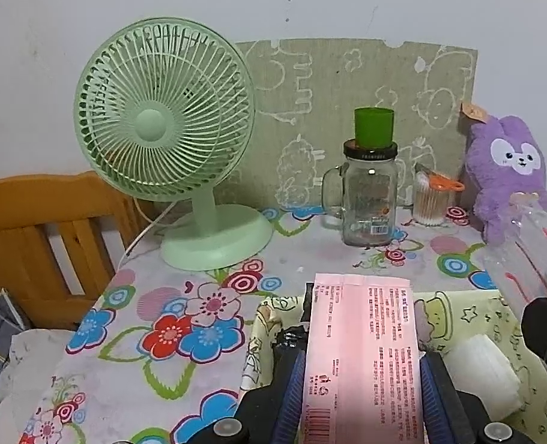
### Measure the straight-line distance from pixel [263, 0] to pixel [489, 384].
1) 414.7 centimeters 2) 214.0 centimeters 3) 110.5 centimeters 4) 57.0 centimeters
4)

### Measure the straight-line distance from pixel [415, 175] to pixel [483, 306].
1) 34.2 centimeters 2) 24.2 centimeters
1)

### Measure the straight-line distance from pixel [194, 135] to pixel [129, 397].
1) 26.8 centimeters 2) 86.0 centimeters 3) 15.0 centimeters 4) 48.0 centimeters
1)

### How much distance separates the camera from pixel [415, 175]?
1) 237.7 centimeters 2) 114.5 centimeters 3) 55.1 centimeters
3)

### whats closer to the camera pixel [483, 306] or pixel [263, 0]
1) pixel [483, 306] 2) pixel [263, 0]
1)

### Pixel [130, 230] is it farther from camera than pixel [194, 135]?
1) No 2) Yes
2)

